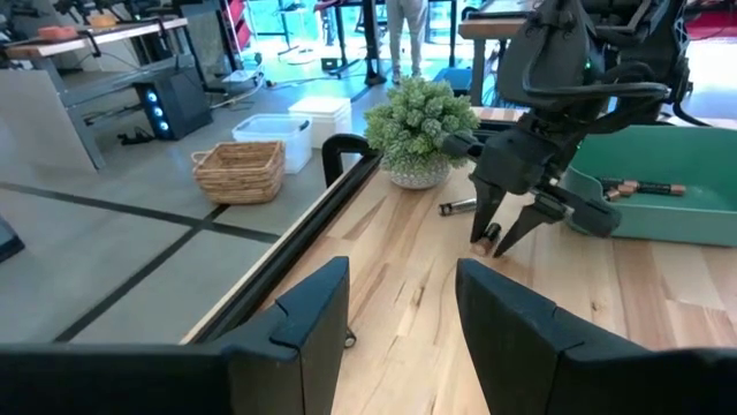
Input: Camera distance of point column 76, row 188?
Output: Around 2.49m.
Input: Is point column 130, row 279 or point column 15, row 213 the nearer one?
Output: Point column 130, row 279.
Input: What's nearer the camera in this picture, point column 694, row 193 or point column 139, row 244?
Output: Point column 694, row 193.
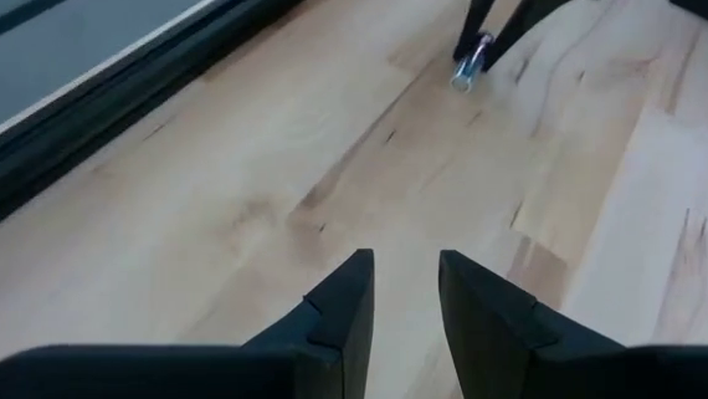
Input: Camera distance of point column 620, row 297?
Output: Around 0.19m.
Input: What's nearer the camera in this picture, point column 46, row 337 or point column 191, row 136?
Output: Point column 46, row 337.
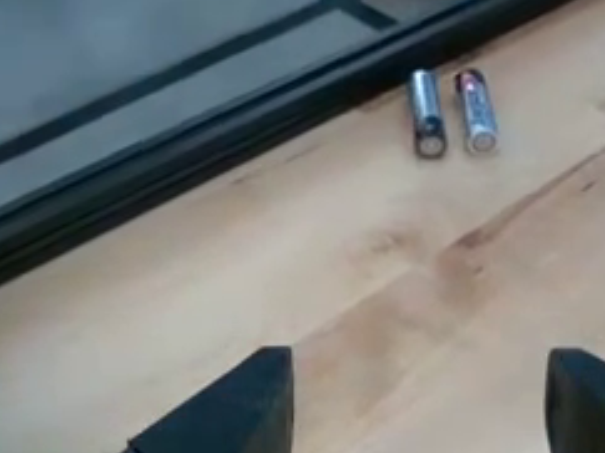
Input: Camera distance of point column 471, row 18?
Output: Around 0.41m.
Input: What's nearer the camera in this picture, point column 103, row 451 or point column 583, row 90?
Output: Point column 103, row 451.
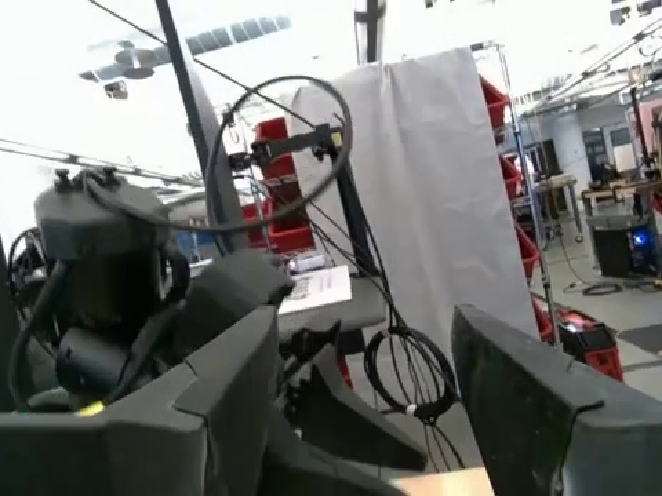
Input: Camera distance of point column 94, row 228?
Output: Around 0.21m.
Input: What's nearer the camera in this picture, point column 403, row 452 or point column 579, row 232?
Output: Point column 403, row 452.
